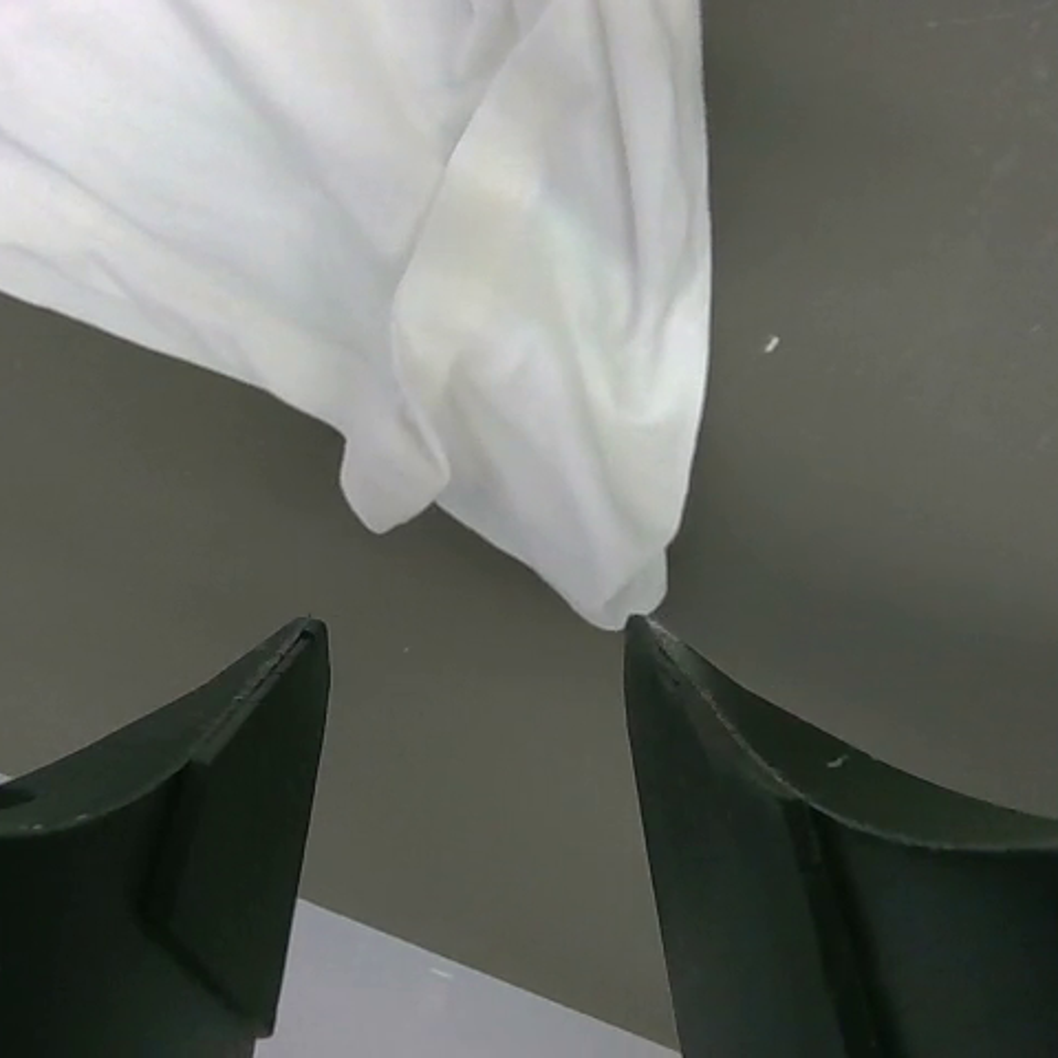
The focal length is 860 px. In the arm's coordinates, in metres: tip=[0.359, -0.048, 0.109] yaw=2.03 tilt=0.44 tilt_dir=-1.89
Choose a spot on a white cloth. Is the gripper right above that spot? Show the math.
White cloth: pixel (415, 219)
Where the gripper would land: (570, 457)
Gap right in the picture ≈ -0.042 m
Gap up in the picture ≈ 0.050 m
Picture right, in the arm's axes = (cos(yaw), sin(yaw)) = (cos(2.03), sin(2.03)) = (-0.443, 0.896)
Picture up, in the arm's axes = (-sin(yaw), cos(yaw)) = (-0.896, -0.443)
Move = gap right × picture right + gap up × picture up = -0.042 × (-0.443, 0.896) + 0.050 × (-0.896, -0.443) = (-0.026, -0.060) m
Goal = tip + move = (0.359, -0.048) + (-0.026, -0.060) = (0.333, -0.108) m
Distance to move = √((-0.026)² + (-0.060)²) = 0.065 m
Lined up (within 0.02 m)? 0.065 ≥ 0.02, so no
